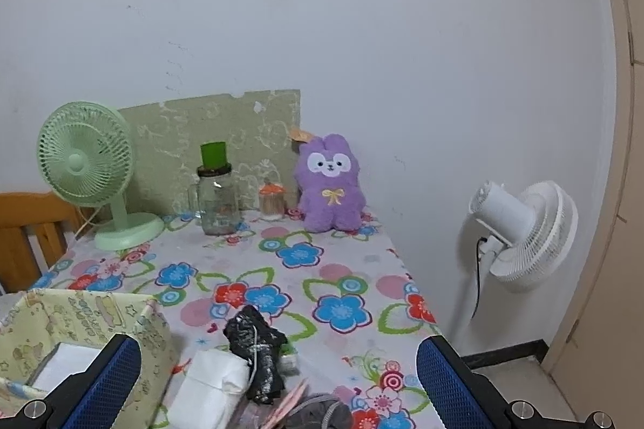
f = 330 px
Prompt: Which would be easier to squeeze onto a nearly full shelf, the purple plush bunny or the grey pouch?
Response: the grey pouch

Prompt: Suppose you set the grey pouch and the purple plush bunny one over the other. Which one could fully conceal the other beneath it, the grey pouch or the purple plush bunny?
Response: the purple plush bunny

Prompt: If this photo were converted to a disparity image with closer points shown lighter, which would be lighter, the grey pouch or the purple plush bunny?
Response: the grey pouch

